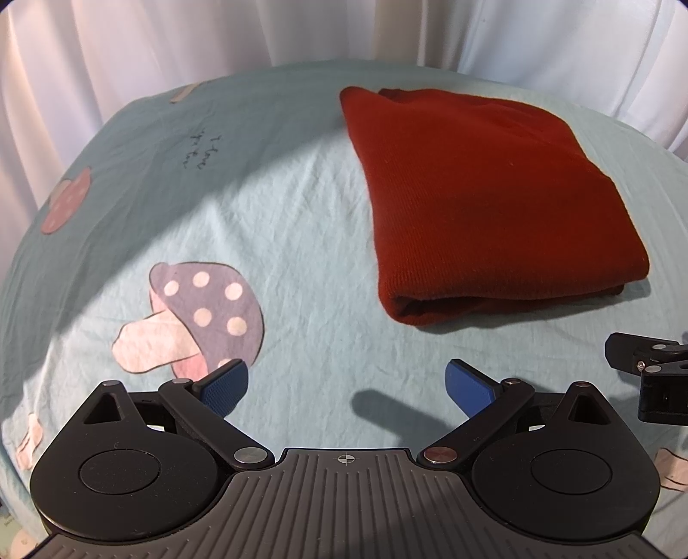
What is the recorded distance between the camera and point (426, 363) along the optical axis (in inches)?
8.09

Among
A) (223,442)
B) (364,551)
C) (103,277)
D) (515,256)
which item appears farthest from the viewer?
(103,277)

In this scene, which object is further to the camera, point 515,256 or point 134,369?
point 134,369

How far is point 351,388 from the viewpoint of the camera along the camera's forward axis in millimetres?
202

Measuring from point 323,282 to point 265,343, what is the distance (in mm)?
62

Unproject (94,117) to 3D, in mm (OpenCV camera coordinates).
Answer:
(-509, -343, 446)

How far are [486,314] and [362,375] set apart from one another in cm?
9.8

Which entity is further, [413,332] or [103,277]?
[103,277]

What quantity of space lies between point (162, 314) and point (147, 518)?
232 mm

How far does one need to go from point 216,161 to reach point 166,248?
11.7cm

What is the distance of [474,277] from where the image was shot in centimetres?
17.5

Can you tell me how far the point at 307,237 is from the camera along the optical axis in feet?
0.86

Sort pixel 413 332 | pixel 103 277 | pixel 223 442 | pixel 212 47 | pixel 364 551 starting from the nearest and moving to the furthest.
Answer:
pixel 364 551, pixel 223 442, pixel 413 332, pixel 103 277, pixel 212 47

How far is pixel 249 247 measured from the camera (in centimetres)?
26.2

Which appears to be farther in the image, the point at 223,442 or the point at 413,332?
the point at 413,332

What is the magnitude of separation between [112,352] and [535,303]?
1.144 feet

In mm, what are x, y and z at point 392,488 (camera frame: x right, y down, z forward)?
(9, 39, 53)

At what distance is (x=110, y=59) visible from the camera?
14.24 inches

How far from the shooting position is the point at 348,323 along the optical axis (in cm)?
22.4

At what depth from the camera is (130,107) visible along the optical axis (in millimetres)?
450

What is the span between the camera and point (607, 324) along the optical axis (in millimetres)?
200

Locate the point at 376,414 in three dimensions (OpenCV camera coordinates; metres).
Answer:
(0.020, 0.080, 0.192)

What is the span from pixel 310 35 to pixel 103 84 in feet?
1.37
